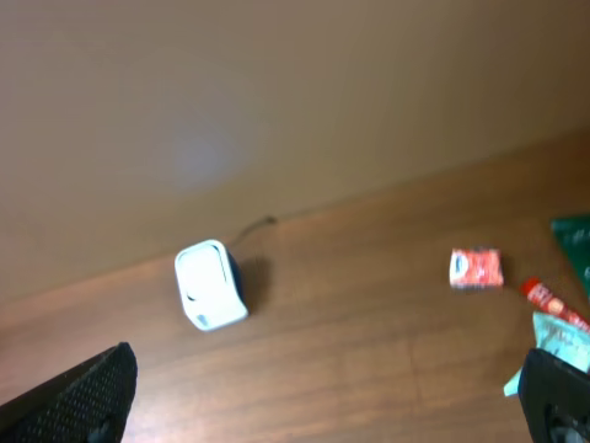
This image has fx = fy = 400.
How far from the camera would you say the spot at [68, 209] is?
706 mm
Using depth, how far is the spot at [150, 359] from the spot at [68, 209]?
289 mm
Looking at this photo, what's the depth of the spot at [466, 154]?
695 mm
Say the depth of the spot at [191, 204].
727 mm
